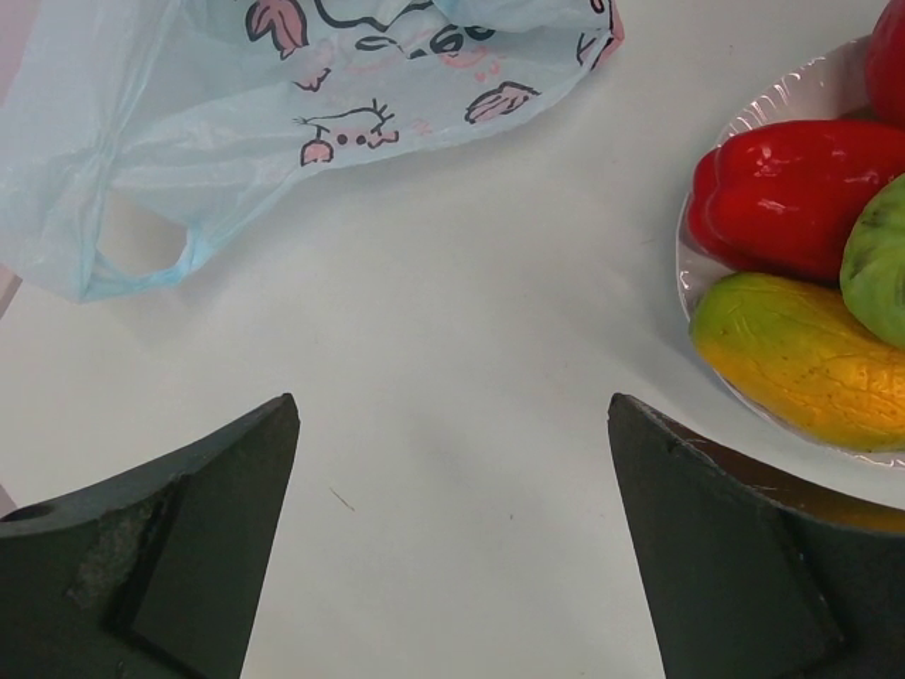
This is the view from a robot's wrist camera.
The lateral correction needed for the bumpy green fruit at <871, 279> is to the right.
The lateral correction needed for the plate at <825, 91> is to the right.
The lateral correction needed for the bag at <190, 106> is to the left.
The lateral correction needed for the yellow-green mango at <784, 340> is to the right.
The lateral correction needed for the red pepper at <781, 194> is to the right.
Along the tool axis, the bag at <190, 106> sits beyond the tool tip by 24cm.
